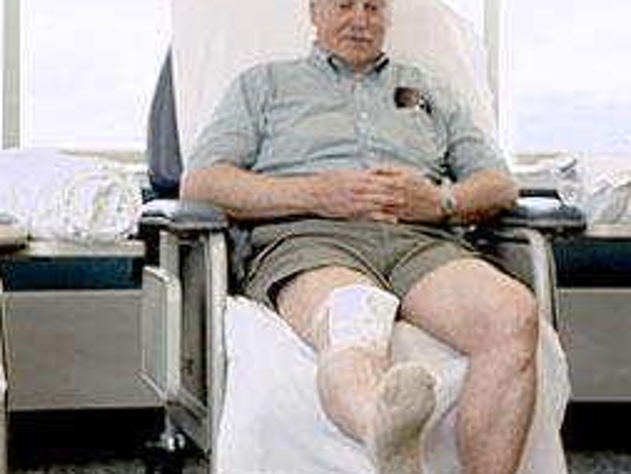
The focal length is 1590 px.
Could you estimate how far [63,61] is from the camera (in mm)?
3689

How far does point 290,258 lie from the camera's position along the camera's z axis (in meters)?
2.37

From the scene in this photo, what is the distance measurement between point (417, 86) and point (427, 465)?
2.92ft

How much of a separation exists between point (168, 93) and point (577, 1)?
144cm

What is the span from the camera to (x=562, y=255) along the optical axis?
12.3 feet

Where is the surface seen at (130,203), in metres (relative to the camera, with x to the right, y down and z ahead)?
(-0.27, -0.05, 2.34)

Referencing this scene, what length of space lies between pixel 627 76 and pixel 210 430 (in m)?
1.96

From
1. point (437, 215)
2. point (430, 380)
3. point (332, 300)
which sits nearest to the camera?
point (430, 380)

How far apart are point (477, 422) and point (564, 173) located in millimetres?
698

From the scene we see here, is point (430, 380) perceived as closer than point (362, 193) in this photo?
Yes

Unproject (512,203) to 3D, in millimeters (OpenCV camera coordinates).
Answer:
(328, -56, 2667)

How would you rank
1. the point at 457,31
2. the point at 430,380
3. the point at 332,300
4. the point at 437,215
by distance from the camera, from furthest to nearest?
the point at 457,31 > the point at 437,215 > the point at 332,300 > the point at 430,380

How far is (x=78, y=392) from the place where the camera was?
11.4 feet

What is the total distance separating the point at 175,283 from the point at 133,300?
3.52 ft

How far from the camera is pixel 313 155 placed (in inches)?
107

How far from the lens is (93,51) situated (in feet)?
12.2

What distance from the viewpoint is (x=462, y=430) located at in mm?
2124

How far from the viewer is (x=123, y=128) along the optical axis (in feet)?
12.3

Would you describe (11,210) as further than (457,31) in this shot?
No

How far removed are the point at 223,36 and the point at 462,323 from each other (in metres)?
0.94

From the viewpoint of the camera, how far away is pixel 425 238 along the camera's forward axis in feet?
8.24

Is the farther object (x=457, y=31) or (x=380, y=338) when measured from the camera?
(x=457, y=31)

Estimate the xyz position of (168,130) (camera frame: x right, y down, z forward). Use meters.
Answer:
(-0.26, -0.19, 2.81)
